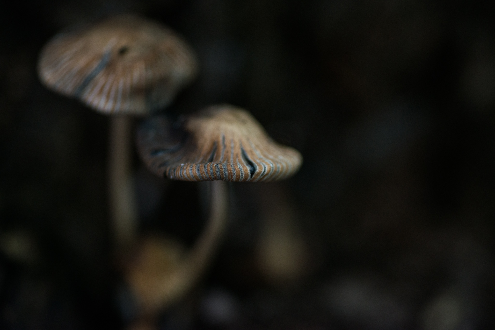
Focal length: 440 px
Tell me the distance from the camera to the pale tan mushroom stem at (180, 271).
In this image, the depth of the pale tan mushroom stem at (180, 271) is roughly 66 millimeters.
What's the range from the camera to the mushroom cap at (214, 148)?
The distance from the camera to the mushroom cap at (214, 148) is 47 millimeters.
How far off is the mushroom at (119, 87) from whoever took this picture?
In camera coordinates, the mushroom at (119, 87) has a depth of 52 millimeters.
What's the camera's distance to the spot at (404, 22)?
In this image, the depth of the spot at (404, 22) is roughly 71 millimeters.
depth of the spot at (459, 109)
Along the camera's viewing axis, the spot at (459, 109) is 75 millimeters out.
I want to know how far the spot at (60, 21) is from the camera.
From the look of it, the spot at (60, 21) is 65 millimeters from the camera.
